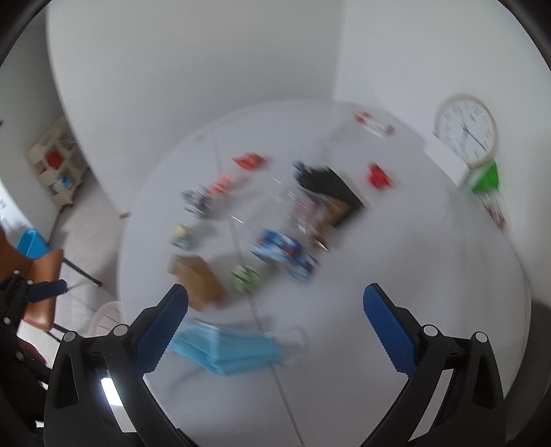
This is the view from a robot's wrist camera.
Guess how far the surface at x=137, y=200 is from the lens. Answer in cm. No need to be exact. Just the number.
44

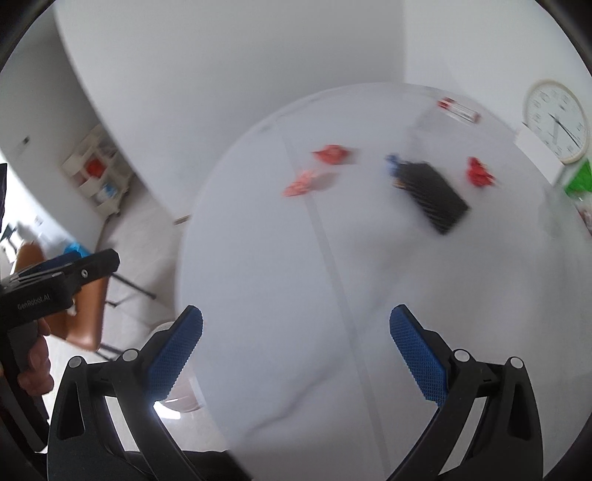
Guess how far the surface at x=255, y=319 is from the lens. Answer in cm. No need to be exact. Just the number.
28

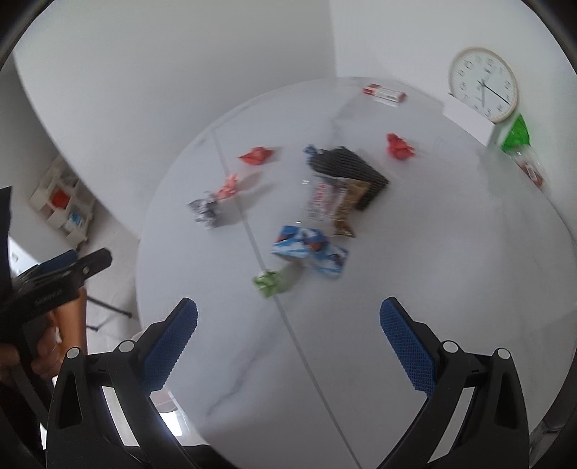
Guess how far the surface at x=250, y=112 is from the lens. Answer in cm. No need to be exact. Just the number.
64

